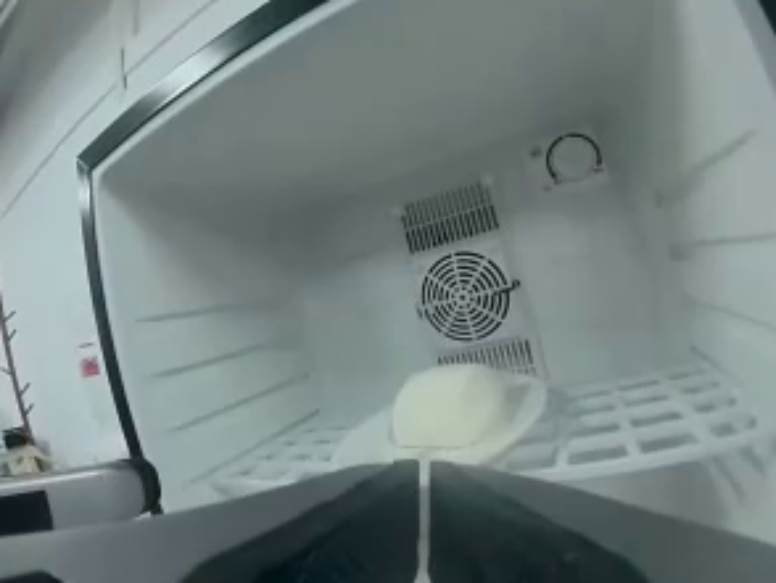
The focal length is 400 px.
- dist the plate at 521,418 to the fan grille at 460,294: 14.4 centimeters
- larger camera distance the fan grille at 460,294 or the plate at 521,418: the fan grille
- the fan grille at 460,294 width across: 7.7 centimeters
